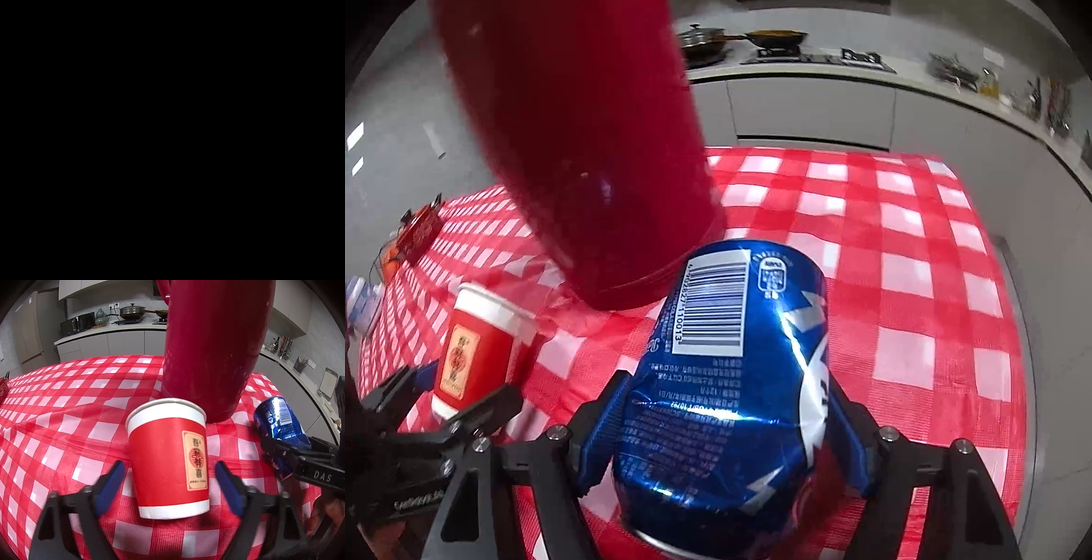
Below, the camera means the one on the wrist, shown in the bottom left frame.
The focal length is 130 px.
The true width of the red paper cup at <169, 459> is 6 cm.
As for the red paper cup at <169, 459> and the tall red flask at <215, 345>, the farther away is the tall red flask.
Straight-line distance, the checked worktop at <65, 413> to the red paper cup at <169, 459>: 19 cm.
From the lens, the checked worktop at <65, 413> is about 16 cm away.
